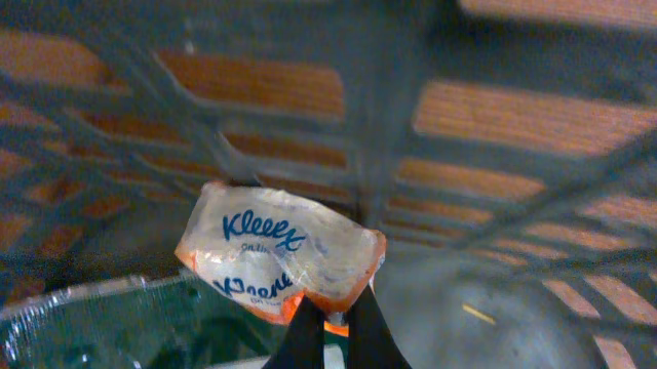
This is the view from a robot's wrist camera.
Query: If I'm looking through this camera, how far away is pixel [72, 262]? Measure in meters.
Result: Approximately 0.149 meters
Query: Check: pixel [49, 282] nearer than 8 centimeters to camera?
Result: No
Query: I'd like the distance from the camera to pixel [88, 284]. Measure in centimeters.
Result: Approximately 14.5 centimeters
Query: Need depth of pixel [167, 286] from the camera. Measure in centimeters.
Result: Approximately 14.6 centimeters
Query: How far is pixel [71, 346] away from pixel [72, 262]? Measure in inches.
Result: Approximately 1.4 inches
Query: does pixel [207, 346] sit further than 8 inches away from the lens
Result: No
